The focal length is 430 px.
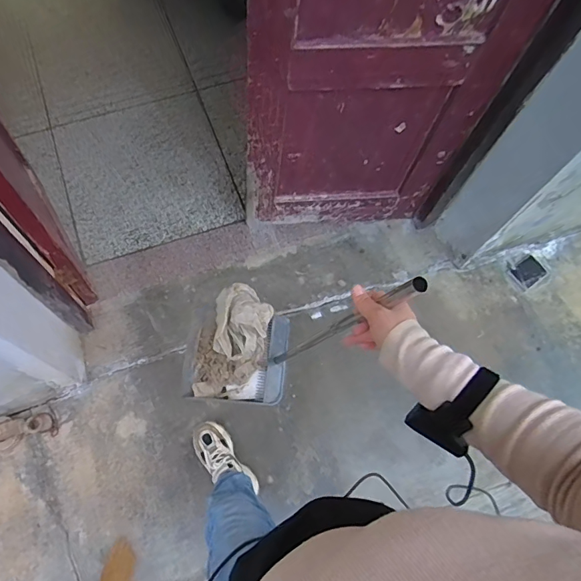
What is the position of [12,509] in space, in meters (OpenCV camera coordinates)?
(-0.801, 0.632, 1.113)

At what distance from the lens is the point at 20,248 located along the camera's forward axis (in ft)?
2.954

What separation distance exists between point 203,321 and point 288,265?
0.489 metres

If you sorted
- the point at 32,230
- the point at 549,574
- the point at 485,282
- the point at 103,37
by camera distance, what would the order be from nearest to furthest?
the point at 549,574
the point at 32,230
the point at 485,282
the point at 103,37

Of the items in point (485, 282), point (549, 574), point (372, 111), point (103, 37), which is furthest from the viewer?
point (103, 37)

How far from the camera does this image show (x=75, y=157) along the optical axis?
1.569 metres

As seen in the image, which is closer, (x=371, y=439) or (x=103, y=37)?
(x=371, y=439)

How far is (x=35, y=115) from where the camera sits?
5.278 feet

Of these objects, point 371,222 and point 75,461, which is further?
point 371,222

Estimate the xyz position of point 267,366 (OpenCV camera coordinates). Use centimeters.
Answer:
(-6.1, 18.3, 100.1)

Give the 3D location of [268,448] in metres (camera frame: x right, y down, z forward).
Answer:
(-0.072, 0.471, 1.248)

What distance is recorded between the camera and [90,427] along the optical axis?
1.219 meters

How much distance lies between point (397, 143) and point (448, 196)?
0.280 m

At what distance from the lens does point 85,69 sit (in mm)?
1734

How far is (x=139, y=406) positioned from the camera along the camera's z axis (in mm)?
1254

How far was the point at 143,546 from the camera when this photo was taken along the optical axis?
1.121 metres

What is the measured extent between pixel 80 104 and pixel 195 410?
50.06 inches

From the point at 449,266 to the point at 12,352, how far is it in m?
1.318

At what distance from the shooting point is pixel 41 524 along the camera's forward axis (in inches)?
43.44

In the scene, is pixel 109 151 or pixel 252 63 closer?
pixel 252 63

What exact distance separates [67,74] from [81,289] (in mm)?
1008

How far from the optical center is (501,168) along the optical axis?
4.258ft

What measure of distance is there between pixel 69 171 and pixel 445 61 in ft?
4.107
